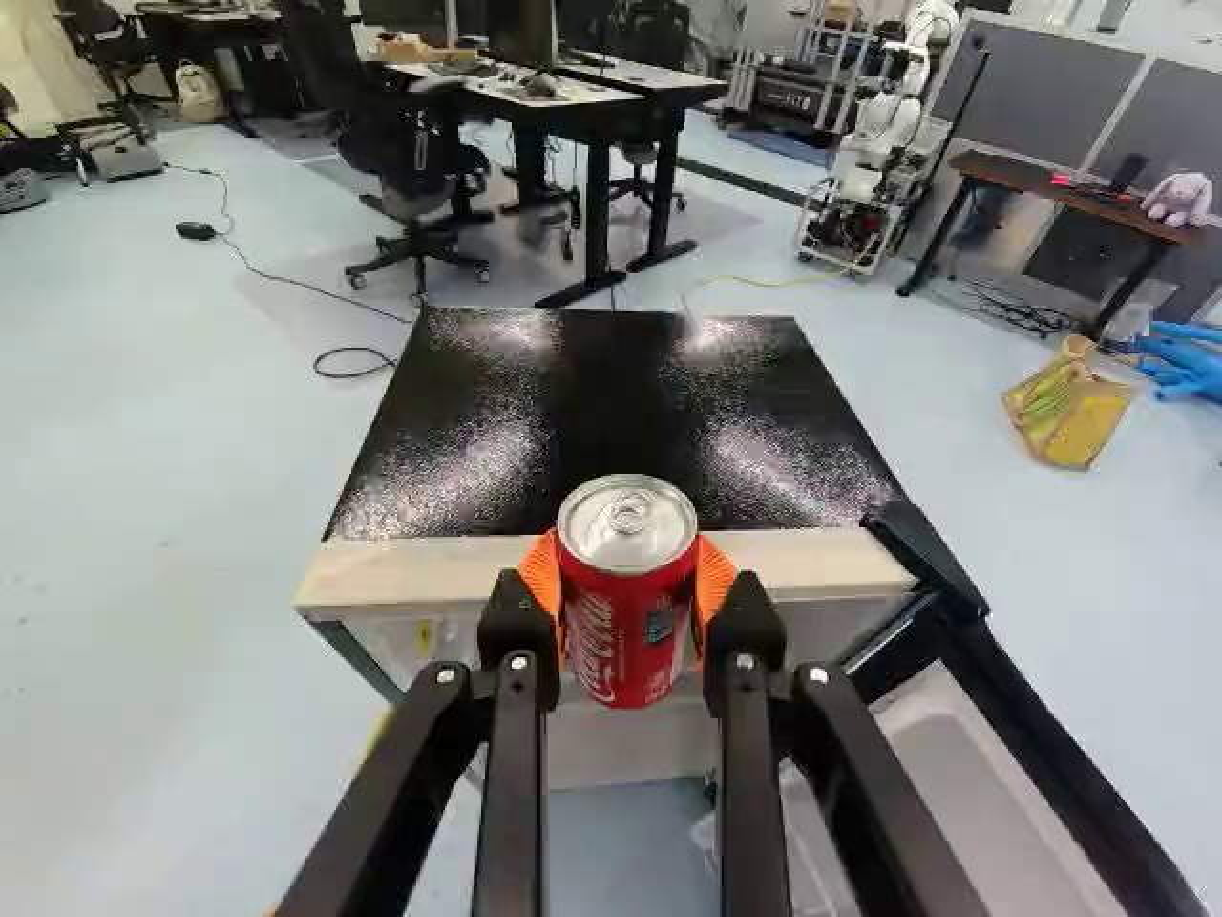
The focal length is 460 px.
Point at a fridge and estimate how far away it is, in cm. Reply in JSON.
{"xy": [440, 568], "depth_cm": 31.5}
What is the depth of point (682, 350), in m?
0.526
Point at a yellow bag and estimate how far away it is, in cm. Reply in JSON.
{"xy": [1072, 411], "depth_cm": 158.9}
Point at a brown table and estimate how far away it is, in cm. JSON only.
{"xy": [1051, 186], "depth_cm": 205.8}
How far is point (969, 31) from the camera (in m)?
2.186
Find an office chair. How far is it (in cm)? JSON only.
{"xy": [403, 170], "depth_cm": 169.3}
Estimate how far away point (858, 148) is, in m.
2.321
